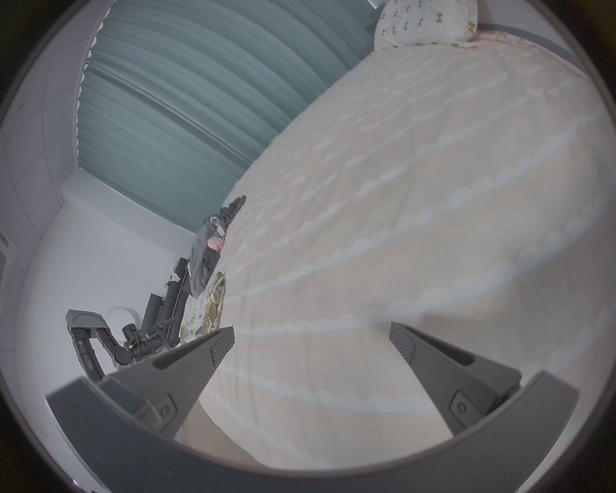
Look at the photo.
what is distance of point (176,161) to the camera
about 1.371 m
Quick check: how far is point (350,168) from point (162,181)?
about 2.343 m
Tell which is farther away: point (350,168) or point (177,222).
point (177,222)
I'd like to know the distance between point (421,324) and point (272,250).
about 0.271 m
